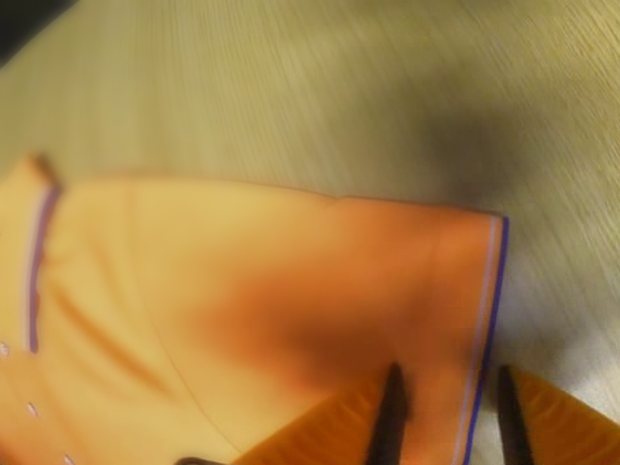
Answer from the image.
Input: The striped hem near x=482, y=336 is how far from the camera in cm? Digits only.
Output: 13.2
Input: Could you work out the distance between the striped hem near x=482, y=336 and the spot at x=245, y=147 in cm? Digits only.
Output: 12.1
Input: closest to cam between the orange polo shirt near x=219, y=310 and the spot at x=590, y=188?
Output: spot at x=590, y=188
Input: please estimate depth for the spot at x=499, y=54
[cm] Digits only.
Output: 13.8
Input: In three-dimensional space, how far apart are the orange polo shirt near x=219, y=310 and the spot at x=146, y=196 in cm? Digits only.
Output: 6.6
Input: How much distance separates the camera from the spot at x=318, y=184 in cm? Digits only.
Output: 15.5
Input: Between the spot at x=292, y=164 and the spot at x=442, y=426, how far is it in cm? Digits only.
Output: 12.3
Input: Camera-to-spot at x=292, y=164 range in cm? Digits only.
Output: 15.9
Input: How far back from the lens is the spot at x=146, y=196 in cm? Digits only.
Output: 18.0
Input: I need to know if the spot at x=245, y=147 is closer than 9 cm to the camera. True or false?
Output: false
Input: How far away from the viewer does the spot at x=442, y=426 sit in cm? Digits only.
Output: 13.2
